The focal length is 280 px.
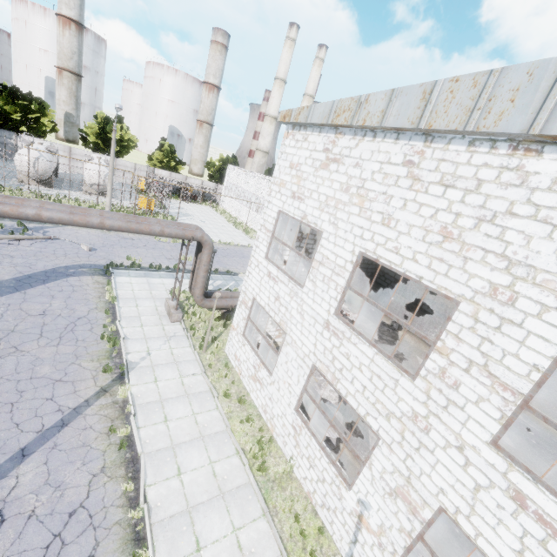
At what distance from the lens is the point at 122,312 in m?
15.1

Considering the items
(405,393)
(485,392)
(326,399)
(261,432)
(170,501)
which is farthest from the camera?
(326,399)

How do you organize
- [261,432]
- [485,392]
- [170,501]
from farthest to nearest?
[261,432]
[170,501]
[485,392]

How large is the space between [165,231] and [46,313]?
695 centimetres

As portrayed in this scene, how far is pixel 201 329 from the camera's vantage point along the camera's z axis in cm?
1512

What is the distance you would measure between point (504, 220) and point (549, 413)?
818 cm

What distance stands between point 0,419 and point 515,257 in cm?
1406

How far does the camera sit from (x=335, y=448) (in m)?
10.6

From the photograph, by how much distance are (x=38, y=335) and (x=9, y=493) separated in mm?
6738

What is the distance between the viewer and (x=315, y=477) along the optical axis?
8.88 m

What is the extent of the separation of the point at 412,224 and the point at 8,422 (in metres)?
12.9

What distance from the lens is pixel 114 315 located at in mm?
14664

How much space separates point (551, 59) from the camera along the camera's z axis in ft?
14.8

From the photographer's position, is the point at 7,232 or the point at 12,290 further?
the point at 7,232

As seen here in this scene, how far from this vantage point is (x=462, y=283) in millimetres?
5699

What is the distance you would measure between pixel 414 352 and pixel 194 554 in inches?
352

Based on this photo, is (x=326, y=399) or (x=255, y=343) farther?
(x=255, y=343)

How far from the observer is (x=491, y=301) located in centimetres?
529

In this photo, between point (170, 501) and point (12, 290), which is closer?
point (170, 501)

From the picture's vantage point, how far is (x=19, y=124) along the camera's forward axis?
132 feet

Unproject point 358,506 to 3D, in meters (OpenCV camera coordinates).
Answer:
(2.15, 6.18, 7.53)

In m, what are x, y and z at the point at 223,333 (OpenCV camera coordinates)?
(-3.18, 3.18, 16.02)

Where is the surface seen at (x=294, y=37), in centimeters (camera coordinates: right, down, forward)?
(282, -4210, 4872)
